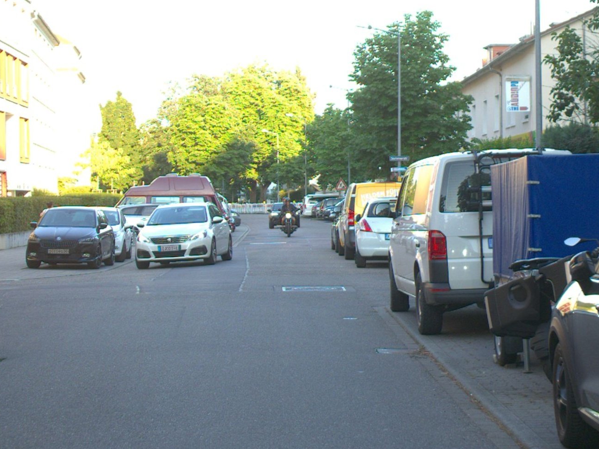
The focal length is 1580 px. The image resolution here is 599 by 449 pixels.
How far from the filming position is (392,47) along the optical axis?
68.7 metres

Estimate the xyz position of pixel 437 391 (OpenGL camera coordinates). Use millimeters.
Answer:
(1115, -1342, -12759)

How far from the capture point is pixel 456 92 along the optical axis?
6941cm

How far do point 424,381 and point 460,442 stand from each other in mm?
3462

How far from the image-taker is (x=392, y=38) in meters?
68.5

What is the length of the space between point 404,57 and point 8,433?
2308 inches

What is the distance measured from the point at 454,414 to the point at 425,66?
5601 centimetres

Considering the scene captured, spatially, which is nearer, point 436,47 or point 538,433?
point 538,433

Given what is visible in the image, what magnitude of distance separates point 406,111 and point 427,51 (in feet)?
8.93

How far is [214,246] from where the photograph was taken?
35.9 meters

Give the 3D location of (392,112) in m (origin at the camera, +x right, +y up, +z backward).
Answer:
(4.11, 4.94, -70.10)

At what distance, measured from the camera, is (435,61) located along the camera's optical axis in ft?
220

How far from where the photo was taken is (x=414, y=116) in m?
67.9

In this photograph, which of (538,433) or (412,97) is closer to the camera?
(538,433)

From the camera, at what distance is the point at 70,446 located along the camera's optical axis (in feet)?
32.6

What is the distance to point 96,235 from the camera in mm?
37012

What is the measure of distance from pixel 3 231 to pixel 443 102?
907 inches

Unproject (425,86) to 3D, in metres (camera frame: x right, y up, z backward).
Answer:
(5.39, 5.85, -67.26)

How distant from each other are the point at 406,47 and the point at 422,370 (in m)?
56.1

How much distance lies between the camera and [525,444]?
1006 centimetres
